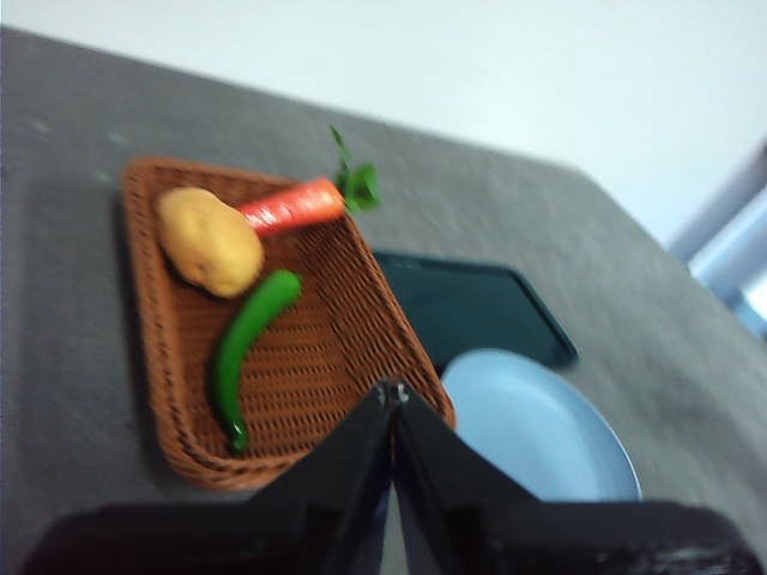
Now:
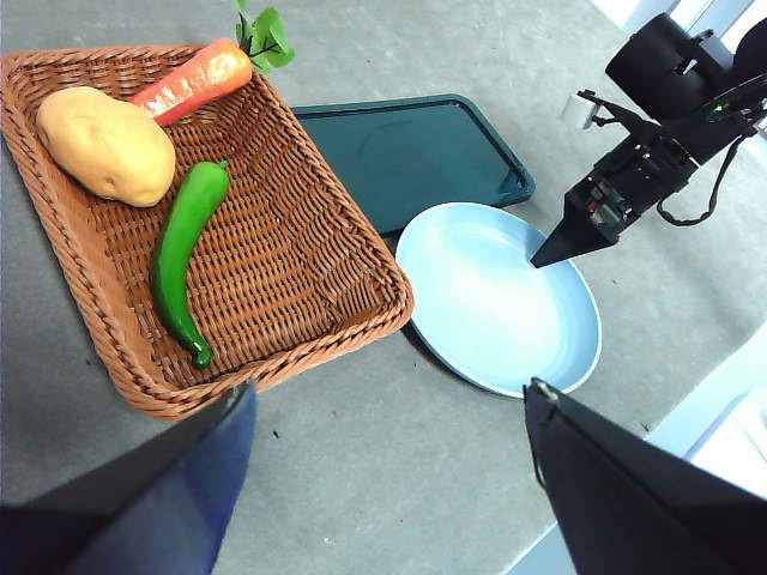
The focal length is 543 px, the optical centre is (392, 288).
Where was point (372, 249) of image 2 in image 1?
[421, 371]
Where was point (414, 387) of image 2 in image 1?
hidden
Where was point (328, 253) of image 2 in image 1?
[378, 370]
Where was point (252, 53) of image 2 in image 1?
[344, 192]
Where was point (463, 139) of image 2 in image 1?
[513, 305]
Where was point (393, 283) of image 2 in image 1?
[437, 404]
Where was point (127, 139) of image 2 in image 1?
[226, 235]
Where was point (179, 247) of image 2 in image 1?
[244, 335]
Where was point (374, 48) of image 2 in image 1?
[441, 218]
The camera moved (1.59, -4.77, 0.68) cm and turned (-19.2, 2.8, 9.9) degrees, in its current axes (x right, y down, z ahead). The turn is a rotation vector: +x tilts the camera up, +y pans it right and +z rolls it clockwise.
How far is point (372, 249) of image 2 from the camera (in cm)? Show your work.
Same point in image 1: (421, 371)
Lens distortion: small
With the camera's turn undone = (421, 371) rotated by (19.2, -2.8, -9.9) degrees = (392, 184)
Disparity in y = 184 − 249 = -65 px
Pixels from centre = 184 − 288 = -104 px
Depth = (focal length × move down − pixels from centre × move ahead) ÷ disparity = (543 × (-4.77) − (-104) × 0.68) ÷ (-65) = (-2590.11 − (-70.72)) ÷ (-65) = -2519.39 ÷ (-65) = 38.8 cm
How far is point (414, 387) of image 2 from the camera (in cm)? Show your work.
Same point in image 1: hidden, so can't triangulate
Depth by eye ≈ 41.5 cm
